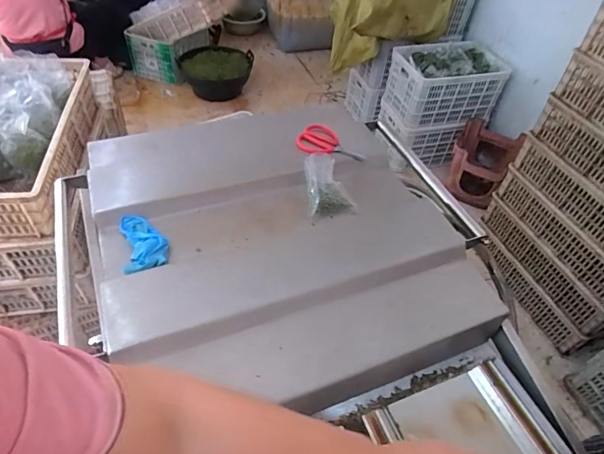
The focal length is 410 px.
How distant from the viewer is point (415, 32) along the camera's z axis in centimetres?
253.9

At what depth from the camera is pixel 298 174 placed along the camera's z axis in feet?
2.899

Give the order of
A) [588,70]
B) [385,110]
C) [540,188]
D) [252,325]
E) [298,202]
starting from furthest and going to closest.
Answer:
[385,110]
[540,188]
[588,70]
[298,202]
[252,325]

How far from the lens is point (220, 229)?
0.788 metres

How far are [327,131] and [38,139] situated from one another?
33.05 inches

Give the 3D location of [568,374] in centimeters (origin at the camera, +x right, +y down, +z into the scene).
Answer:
(108.9, 60.1, 168.2)

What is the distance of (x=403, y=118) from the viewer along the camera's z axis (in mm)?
2383

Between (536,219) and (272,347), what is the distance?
1.494 meters

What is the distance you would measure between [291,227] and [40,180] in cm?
67.4

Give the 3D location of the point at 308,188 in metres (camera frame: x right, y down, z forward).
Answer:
(0.013, -0.080, 0.853)

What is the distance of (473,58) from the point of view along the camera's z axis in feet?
7.648

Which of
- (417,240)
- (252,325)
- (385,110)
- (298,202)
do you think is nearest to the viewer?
(252,325)

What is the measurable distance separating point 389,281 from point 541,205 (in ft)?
4.129

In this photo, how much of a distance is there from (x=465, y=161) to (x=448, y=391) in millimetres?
1847

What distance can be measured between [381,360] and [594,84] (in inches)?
53.49

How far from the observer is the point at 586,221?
1.502 meters

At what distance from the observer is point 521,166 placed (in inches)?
67.21

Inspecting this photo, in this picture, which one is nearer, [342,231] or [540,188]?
[342,231]

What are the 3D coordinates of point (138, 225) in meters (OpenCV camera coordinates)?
(-0.307, -0.003, 0.770)

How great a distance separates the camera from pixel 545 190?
63.13 inches

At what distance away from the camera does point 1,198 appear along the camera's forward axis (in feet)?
3.163

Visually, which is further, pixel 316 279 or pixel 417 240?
pixel 417 240

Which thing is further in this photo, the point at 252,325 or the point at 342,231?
the point at 342,231
